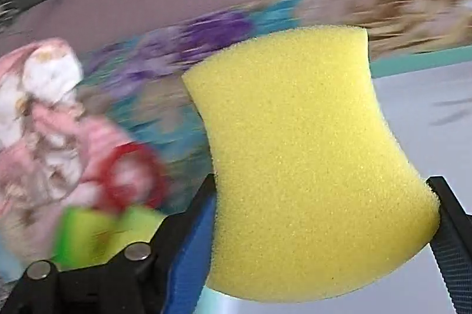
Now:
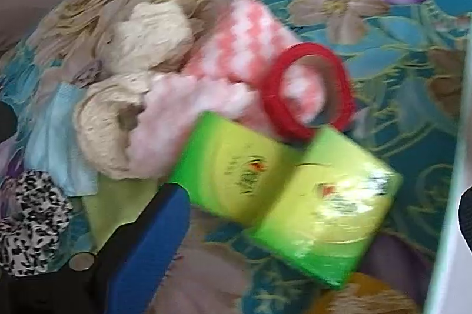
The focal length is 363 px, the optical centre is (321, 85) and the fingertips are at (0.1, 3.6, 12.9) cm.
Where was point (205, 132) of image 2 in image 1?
[68, 221]
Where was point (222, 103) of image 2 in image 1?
[79, 198]
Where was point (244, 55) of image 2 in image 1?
[92, 159]
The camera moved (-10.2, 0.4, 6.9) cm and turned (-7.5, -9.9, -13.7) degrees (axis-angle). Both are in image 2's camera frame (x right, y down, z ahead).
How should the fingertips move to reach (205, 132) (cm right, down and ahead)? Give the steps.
In image 1: (68, 221)
Lens distortion: too large to triangulate
Estimated depth ~ 17.3 cm
Right of the camera ~ -5.8 cm
Down from the camera ~ 2.3 cm
From the fingertips = (right, down, depth) - fingertips = (-5.8, 2.3, 17.3) - (0.1, 3.6, 12.9) = (-5.9, -1.3, 4.4) cm
Would closing now pinch that exact spot? no
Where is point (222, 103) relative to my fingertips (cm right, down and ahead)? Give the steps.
In image 1: (79, 198)
Lens distortion: too large to triangulate
Estimated depth ~ 18.8 cm
Right of the camera = (x - centre x) * depth / focal length = (222 - 321) * 18.8 / 363 = -5.1 cm
Down from the camera = (y - centre y) * depth / focal length = (103 - 85) * 18.8 / 363 = 0.9 cm
From the fingertips = (right, down, depth) - fingertips = (-5.1, 0.9, 18.8) - (0.1, 3.6, 12.9) = (-5.2, -2.7, 5.9) cm
Would closing now pinch that exact spot? no
